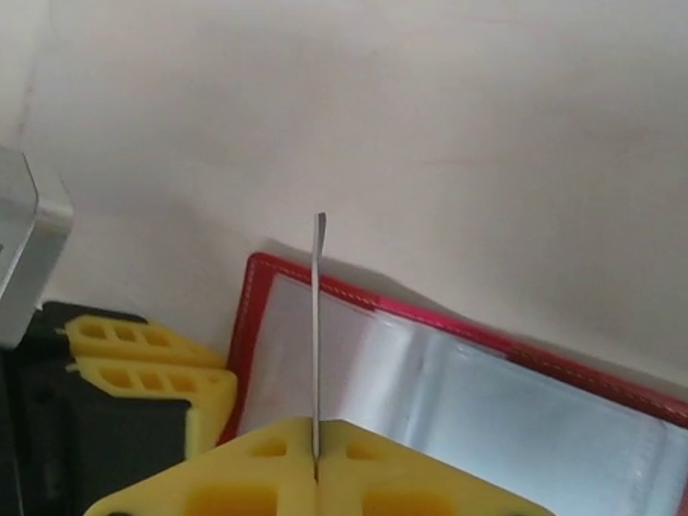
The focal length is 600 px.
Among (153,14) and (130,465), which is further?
(153,14)

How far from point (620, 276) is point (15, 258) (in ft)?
0.502

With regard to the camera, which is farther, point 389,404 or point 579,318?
point 389,404

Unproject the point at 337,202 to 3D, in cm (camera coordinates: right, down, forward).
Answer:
(-0.2, -2.0, 21.1)

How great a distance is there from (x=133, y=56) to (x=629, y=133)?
0.742 ft

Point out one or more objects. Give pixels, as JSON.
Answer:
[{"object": "credit card", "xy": [315, 329]}]

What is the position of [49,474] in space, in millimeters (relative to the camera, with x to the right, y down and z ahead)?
(-86, 63, 170)

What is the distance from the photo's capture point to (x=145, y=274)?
264 millimetres

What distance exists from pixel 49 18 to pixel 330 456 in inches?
13.57

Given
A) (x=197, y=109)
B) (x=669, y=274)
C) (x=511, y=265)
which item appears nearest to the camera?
(x=669, y=274)

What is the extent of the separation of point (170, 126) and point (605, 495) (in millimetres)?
217

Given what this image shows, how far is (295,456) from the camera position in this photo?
0.079m

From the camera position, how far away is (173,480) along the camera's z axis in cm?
7.2

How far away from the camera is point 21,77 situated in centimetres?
34.2

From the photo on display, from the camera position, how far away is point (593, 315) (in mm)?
163

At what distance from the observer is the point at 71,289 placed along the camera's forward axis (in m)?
0.295

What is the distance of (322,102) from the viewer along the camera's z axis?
0.218 metres

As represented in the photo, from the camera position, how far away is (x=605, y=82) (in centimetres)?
16.6
